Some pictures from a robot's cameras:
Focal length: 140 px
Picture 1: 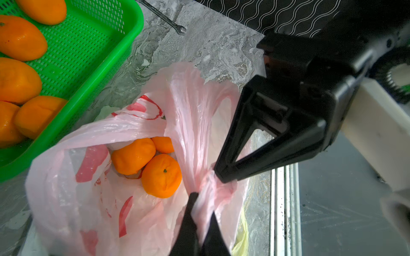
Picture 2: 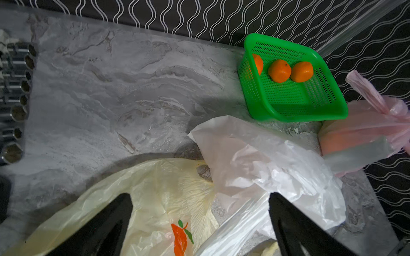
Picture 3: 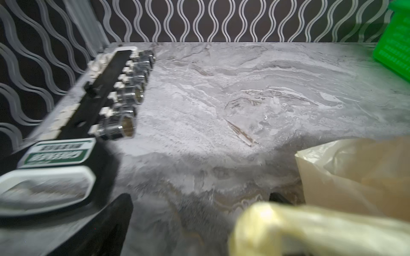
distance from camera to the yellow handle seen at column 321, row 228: 6 cm
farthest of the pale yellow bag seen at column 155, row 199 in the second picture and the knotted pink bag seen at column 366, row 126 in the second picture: The knotted pink bag
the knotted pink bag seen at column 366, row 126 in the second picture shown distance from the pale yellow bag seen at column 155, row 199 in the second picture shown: 62 cm
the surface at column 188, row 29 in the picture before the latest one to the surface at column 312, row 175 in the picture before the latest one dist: 48 cm
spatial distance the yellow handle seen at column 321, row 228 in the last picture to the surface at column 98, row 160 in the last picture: 20 cm
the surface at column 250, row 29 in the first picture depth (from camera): 53 cm
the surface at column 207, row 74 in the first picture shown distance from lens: 42 cm
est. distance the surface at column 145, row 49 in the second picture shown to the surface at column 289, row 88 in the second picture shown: 53 cm
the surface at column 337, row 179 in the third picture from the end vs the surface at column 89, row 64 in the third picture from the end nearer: The surface at column 89, row 64 in the third picture from the end
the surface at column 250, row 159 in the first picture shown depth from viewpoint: 11 cm
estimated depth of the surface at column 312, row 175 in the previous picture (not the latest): 19 cm
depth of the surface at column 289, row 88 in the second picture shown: 56 cm
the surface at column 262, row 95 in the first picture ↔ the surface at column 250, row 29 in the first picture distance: 53 cm
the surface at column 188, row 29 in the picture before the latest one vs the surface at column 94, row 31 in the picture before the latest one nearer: The surface at column 94, row 31 in the picture before the latest one
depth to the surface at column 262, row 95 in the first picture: 11 cm
